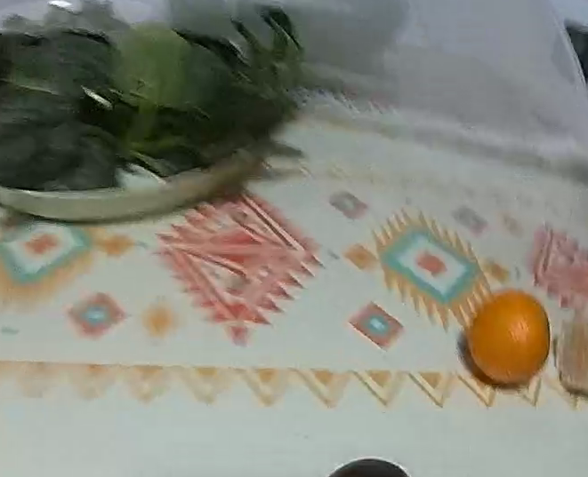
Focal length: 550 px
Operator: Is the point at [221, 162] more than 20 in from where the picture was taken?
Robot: No.
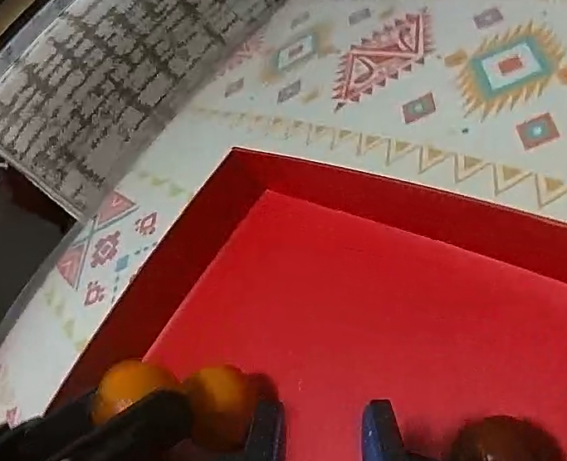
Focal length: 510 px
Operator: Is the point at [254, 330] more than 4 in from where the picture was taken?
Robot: Yes.
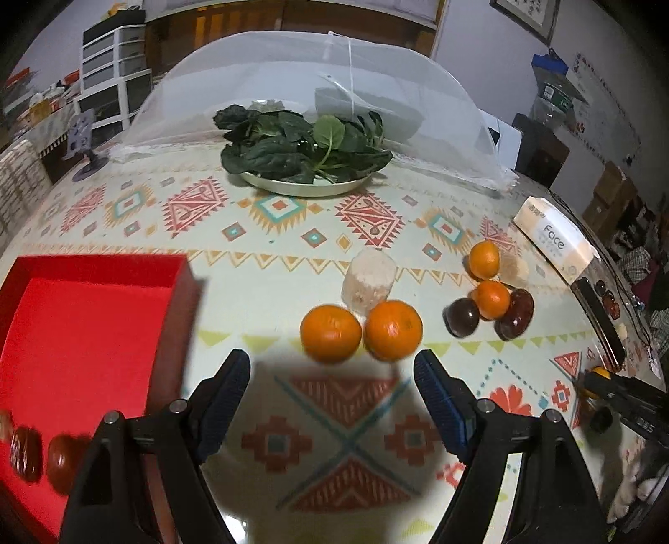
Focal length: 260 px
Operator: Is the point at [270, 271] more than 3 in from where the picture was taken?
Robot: Yes.
